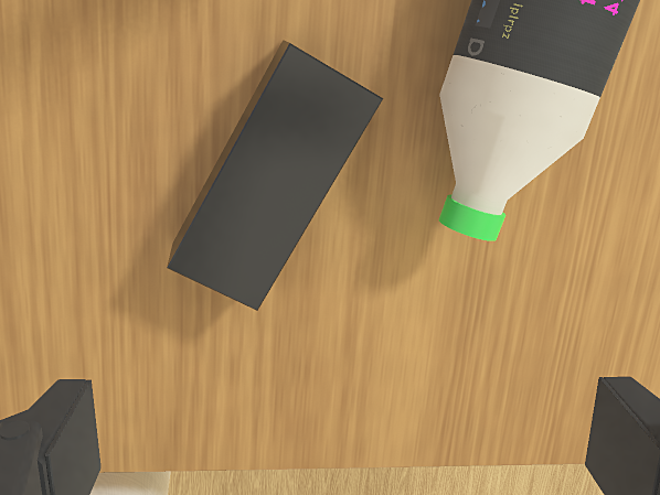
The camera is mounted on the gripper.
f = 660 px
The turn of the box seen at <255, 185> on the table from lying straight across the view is 59 degrees.
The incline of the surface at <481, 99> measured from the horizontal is 48 degrees.
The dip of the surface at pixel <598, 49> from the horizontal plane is 20 degrees.
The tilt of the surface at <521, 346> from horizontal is 0 degrees.
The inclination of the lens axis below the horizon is 69 degrees.
